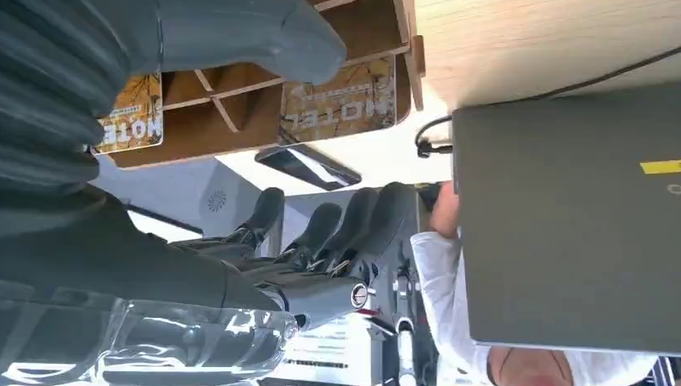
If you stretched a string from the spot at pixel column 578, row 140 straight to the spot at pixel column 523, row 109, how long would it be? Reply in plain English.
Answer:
The segment joining the spot at pixel column 578, row 140 and the spot at pixel column 523, row 109 has a length of 6.7 cm.
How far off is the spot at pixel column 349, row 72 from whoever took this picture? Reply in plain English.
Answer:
The camera sees the spot at pixel column 349, row 72 at a depth of 15.9 cm.
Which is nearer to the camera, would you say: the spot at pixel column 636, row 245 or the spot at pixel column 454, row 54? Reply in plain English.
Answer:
The spot at pixel column 636, row 245 and the spot at pixel column 454, row 54 differ in depth, and the closer of them is the spot at pixel column 636, row 245.
